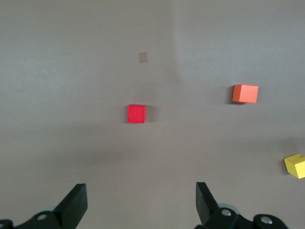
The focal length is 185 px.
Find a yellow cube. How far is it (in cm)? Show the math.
Position in the image: (295, 166)
Endpoints: (294, 154), (294, 176)
Apparent span = 176 - 154 = 22 px
Real span ≈ 6.6 cm
Depth = focal length * real span / apparent span = 185 * 6.6 / 22 = 55.5 cm
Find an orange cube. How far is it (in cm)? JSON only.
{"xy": [245, 94], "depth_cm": 51.1}
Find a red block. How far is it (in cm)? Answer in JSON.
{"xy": [136, 114], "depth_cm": 51.6}
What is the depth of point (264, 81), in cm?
55.1
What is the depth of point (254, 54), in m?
0.54
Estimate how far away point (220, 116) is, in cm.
56.5
